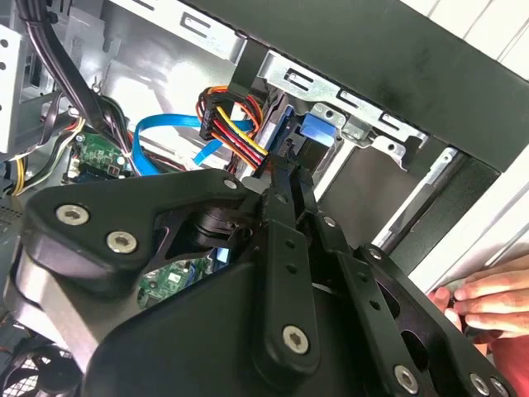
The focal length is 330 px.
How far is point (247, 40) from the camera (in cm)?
13.2
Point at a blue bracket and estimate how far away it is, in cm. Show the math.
Pixel: (318, 133)
Endpoints: (302, 122), (335, 138)
Apparent size = sqrt((335 - 302)^2 + (138 - 122)^2) = 37 px
Actual size: about 1.8 cm
Distance from the camera = focal length * actual size / apparent size = 330 * 1.8 / 37 = 16.1 cm
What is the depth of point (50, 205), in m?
0.07
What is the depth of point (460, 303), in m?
0.38
